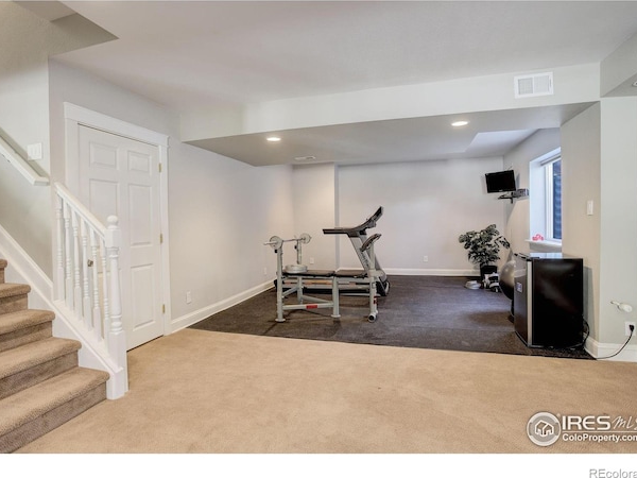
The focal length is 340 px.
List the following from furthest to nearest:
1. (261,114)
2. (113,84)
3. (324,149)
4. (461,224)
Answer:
(461,224) → (324,149) → (261,114) → (113,84)

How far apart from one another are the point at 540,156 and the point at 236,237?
4.50 m

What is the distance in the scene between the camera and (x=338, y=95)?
323 cm

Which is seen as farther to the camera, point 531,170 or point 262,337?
point 531,170

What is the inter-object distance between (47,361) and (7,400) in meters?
0.28

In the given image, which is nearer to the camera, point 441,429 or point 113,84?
point 441,429

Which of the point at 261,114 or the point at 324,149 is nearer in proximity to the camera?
the point at 261,114

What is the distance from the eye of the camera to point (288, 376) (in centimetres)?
253

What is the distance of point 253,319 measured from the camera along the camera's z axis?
4.09 metres

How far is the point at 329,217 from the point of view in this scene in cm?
692

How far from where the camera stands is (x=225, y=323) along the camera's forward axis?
392cm

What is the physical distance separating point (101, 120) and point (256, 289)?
3295 mm

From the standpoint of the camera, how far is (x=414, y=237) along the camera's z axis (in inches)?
287

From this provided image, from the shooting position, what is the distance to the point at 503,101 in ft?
9.37

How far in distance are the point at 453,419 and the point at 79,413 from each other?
2.17m

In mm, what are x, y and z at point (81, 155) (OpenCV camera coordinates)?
(-1845, -647, 2656)

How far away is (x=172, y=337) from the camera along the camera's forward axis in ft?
11.4

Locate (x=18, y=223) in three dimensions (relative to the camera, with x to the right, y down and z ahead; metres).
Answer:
(-2.21, -0.11, 2.51)

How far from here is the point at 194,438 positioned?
1.78 m

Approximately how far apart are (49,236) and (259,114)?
2091 mm

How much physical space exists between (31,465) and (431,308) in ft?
13.2

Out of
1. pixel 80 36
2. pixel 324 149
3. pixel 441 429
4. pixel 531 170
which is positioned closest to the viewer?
pixel 441 429

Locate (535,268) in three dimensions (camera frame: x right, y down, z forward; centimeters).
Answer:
(186, 25, 295)
